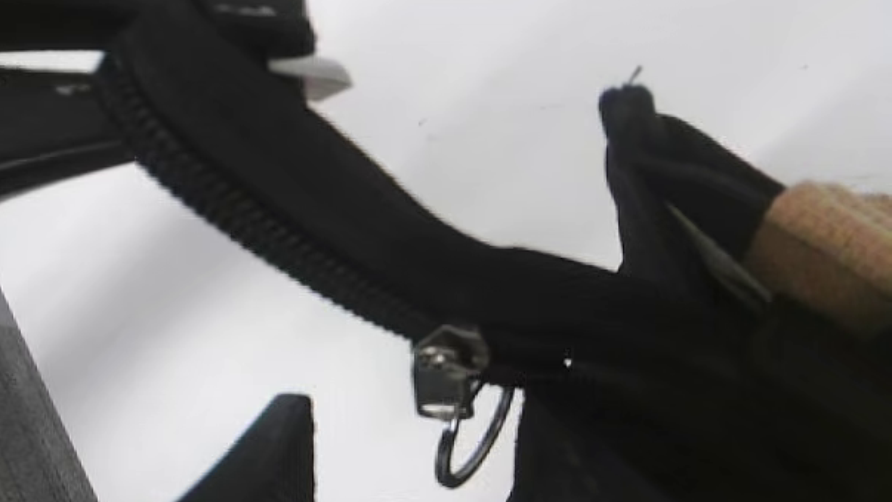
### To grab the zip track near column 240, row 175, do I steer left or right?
left

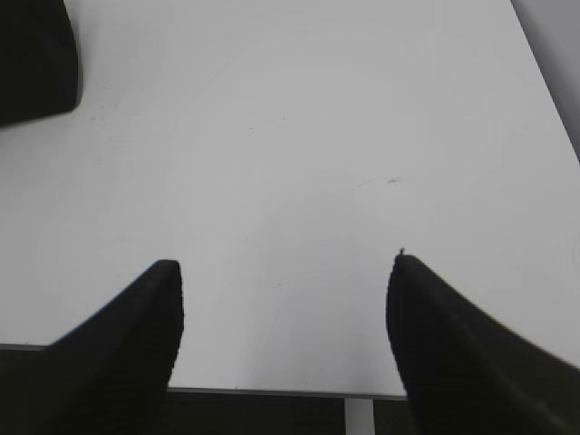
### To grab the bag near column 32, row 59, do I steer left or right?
left

